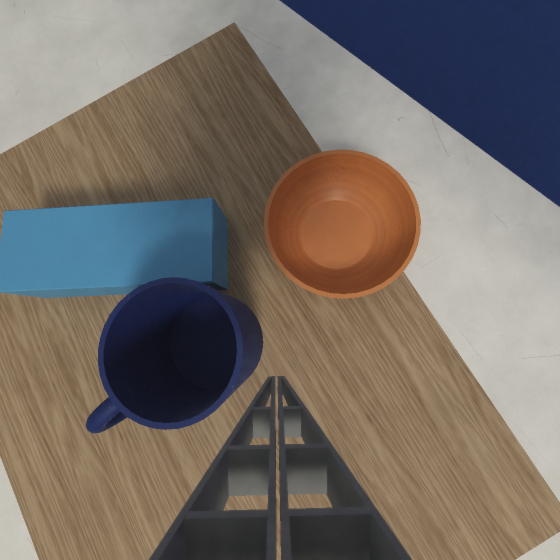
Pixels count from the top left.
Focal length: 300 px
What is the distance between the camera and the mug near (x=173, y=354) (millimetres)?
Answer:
I'd say 227 mm.
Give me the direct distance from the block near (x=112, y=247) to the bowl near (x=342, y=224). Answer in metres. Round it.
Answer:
That's roughly 0.16 m.
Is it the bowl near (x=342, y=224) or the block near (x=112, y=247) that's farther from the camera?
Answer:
My answer is the bowl.
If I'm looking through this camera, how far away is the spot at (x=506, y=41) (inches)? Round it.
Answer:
About 15 in.
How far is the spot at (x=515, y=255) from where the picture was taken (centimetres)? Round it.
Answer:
Somewhere near 23 cm.
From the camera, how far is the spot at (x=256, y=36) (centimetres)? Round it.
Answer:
Its depth is about 27 cm.
